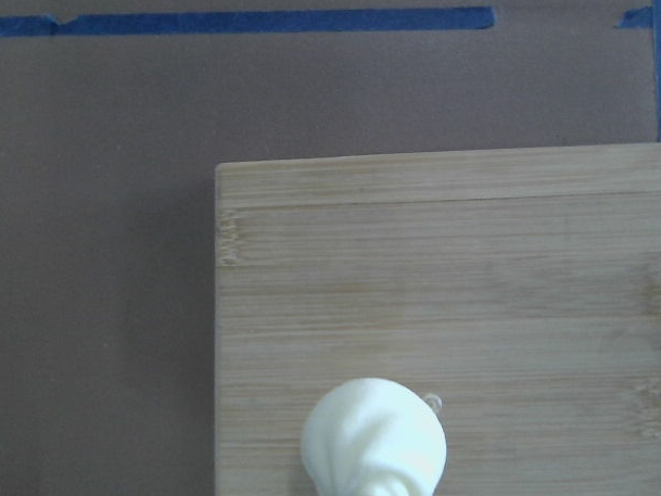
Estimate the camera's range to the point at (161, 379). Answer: Approximately 21.0 cm.
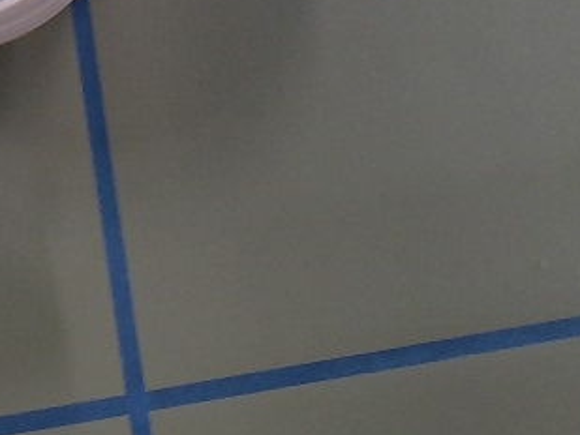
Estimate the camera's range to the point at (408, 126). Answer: Approximately 43.0 cm.
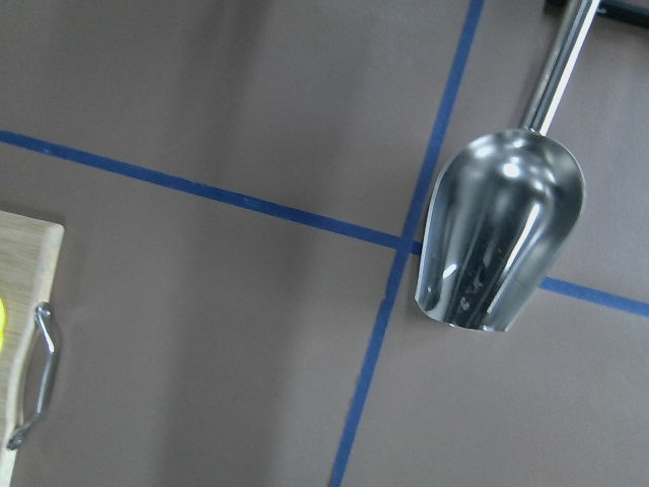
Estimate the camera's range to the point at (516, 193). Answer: Approximately 31.7 cm.
